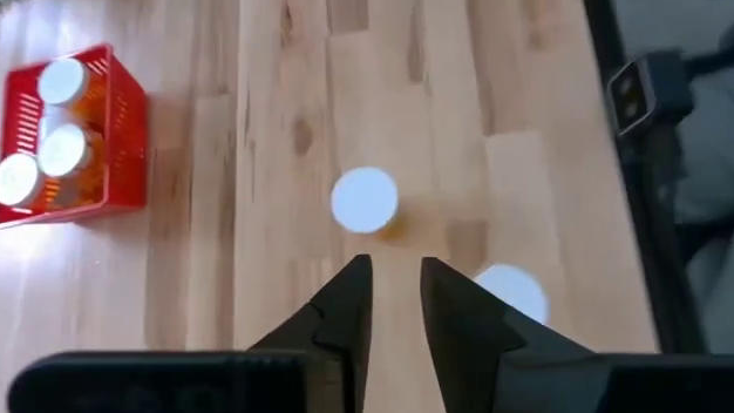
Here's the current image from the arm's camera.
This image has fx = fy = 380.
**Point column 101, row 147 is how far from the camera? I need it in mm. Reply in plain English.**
Seen from the camera, point column 101, row 147 lies at a depth of 318 millimeters.

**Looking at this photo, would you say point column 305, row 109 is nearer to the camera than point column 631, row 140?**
no

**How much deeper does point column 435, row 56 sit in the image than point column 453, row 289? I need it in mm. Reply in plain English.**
From the camera, point column 435, row 56 is more distant than point column 453, row 289 by 250 millimeters.

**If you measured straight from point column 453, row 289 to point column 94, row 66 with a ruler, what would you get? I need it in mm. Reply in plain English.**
Measured point to point, point column 453, row 289 and point column 94, row 66 are 399 millimeters apart.

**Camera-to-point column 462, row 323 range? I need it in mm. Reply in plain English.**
The photo places point column 462, row 323 at a depth of 75 millimeters.

